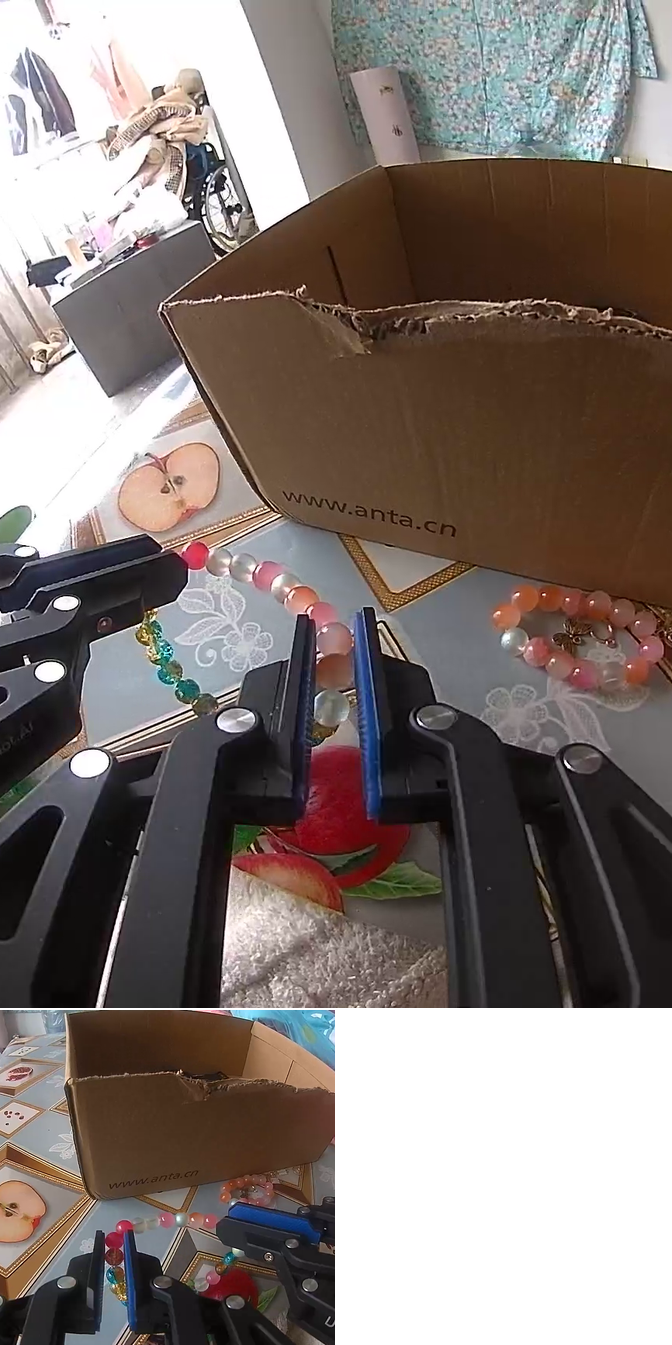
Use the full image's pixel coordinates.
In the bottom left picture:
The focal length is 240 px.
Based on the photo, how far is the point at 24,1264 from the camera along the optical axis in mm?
145

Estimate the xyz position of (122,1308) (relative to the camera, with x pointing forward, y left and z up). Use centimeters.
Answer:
(14.3, 2.7, -9.1)

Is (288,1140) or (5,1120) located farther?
(5,1120)

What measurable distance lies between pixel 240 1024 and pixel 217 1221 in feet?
1.050

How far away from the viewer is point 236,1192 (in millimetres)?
222

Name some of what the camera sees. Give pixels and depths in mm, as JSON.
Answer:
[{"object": "open brown cardboard box", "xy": [205, 1136], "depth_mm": 168}, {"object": "table", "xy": [21, 1151], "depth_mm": 214}]

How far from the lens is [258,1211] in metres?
0.128

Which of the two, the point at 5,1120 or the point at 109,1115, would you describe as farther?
the point at 5,1120

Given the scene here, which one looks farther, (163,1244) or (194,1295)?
(163,1244)

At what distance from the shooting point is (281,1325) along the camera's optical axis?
149 millimetres

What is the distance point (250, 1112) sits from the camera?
6.37 inches

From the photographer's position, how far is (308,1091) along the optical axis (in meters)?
0.162

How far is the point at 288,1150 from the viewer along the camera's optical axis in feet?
0.742

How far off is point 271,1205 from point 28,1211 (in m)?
0.229

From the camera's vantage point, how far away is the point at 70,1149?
22.7 centimetres

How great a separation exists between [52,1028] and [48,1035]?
1435 millimetres

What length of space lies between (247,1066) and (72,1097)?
14.33 inches

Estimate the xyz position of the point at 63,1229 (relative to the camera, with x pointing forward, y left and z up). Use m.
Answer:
(0.172, 0.082, -0.042)
